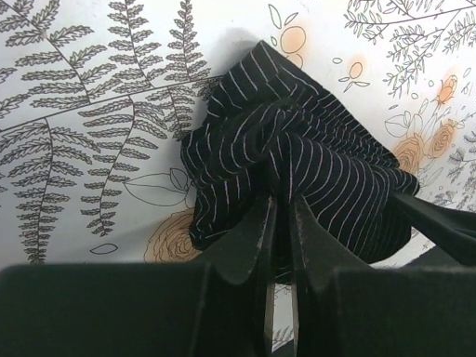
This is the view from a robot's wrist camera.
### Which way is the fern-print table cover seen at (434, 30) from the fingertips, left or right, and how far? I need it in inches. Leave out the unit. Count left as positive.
-3.3

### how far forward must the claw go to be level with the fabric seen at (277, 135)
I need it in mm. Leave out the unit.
11

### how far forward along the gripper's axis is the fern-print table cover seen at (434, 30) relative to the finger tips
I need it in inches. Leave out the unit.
4.1

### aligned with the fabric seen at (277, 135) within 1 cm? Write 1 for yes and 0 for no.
0

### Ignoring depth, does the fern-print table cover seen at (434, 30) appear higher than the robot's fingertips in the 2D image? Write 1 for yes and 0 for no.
1

